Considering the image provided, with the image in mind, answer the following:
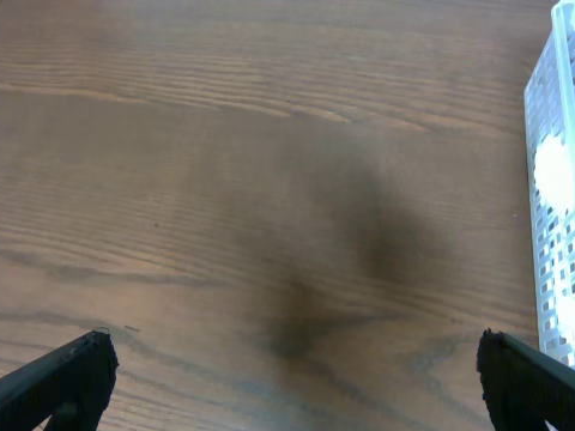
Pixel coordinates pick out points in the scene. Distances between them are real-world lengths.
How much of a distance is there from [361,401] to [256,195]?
0.619 ft

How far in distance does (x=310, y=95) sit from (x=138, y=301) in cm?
26.0

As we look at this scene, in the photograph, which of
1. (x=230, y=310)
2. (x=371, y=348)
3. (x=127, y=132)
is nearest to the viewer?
(x=371, y=348)

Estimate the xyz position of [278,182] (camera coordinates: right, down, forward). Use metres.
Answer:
(-0.008, -0.030, 0.360)

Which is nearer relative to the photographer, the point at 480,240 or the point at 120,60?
the point at 480,240

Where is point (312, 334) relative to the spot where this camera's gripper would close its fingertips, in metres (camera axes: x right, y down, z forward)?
(0.018, 0.056, 0.199)

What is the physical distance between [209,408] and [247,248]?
0.410ft

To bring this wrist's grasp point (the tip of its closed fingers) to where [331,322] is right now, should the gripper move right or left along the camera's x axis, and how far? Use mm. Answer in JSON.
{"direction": "right", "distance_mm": 33}

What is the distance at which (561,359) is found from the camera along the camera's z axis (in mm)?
243

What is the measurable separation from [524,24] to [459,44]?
8.1cm

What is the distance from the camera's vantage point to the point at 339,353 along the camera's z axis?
0.29 m

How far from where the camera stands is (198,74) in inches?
17.20

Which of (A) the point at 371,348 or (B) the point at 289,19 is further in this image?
(B) the point at 289,19

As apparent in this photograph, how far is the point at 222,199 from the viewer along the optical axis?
35.8 centimetres

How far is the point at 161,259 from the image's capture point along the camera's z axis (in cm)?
33.5

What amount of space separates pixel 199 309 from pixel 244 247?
0.06m

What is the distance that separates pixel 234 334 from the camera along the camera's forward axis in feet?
0.98

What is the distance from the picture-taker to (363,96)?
0.40 meters

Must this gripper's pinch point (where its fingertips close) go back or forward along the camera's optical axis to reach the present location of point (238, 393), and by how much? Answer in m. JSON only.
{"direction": "forward", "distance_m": 0.184}

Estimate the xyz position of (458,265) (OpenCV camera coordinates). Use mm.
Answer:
(136, 40, 308)

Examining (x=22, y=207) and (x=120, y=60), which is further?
(x=120, y=60)

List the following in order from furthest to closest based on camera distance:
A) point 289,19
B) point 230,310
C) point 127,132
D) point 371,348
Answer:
1. point 289,19
2. point 127,132
3. point 230,310
4. point 371,348

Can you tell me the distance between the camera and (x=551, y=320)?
0.26 meters

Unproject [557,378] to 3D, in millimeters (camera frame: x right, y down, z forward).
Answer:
(47, 29, 67)

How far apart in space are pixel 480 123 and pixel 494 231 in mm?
115

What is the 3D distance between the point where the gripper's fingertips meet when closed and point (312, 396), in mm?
203

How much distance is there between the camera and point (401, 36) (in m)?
0.44
